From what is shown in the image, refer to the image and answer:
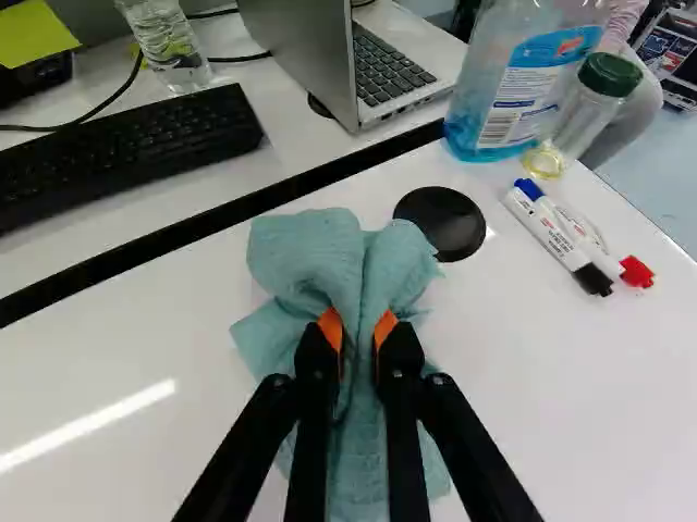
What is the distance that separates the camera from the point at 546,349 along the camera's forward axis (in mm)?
203

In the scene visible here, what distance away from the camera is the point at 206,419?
18.4 cm

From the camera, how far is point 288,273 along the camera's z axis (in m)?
0.153

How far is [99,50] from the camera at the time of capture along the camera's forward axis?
409 mm

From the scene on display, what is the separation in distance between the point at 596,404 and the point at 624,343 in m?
0.059

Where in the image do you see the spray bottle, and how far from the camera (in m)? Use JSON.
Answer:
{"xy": [509, 92], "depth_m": 0.218}

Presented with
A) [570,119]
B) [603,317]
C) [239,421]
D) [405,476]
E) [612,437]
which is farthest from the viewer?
[570,119]

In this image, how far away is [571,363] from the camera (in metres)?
0.198

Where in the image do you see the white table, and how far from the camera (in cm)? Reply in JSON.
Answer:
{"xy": [566, 424], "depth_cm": 18.0}

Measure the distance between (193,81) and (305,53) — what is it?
163 mm

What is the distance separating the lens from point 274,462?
0.172m

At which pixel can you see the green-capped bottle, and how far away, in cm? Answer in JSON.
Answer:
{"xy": [584, 116], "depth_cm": 22.0}

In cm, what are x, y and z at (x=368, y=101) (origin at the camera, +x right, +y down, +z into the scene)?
(1.2, -19.7, 29.9)

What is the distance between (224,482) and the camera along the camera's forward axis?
0.084 m

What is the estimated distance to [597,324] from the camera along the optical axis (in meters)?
0.210

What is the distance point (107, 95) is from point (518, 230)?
1.820 ft

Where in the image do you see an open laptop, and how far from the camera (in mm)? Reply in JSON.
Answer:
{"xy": [307, 58], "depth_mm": 284}

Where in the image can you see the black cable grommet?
[443,224]

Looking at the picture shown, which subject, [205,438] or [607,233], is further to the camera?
[607,233]

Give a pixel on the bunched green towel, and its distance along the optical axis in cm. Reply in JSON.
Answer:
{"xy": [361, 255], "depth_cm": 14.5}

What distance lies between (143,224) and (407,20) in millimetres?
470

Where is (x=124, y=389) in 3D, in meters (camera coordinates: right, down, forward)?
(-0.177, 0.090, 0.193)

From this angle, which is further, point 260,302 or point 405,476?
point 260,302
